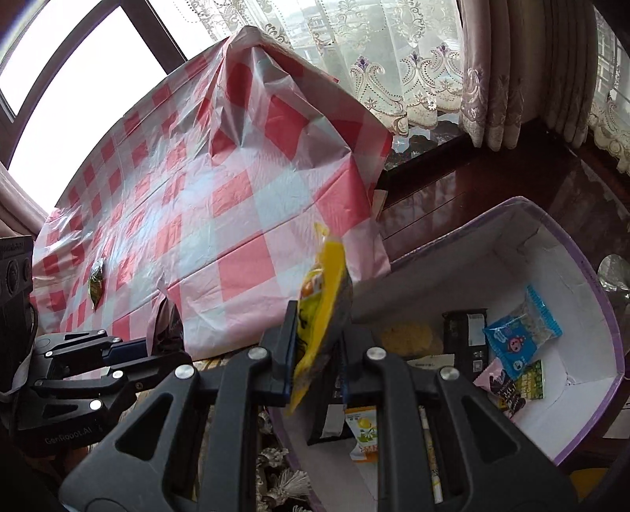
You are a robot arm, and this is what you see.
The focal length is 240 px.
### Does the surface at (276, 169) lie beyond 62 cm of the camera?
No.

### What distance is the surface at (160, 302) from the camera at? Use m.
0.111 m, roughly.

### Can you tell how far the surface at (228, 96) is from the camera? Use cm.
Somewhere near 26.9 cm.

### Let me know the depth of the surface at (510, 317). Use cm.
20.7 cm or so.

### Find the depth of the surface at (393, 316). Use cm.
I'd estimate 26.2 cm.

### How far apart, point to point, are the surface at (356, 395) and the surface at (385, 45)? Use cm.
About 93.6 cm apart.

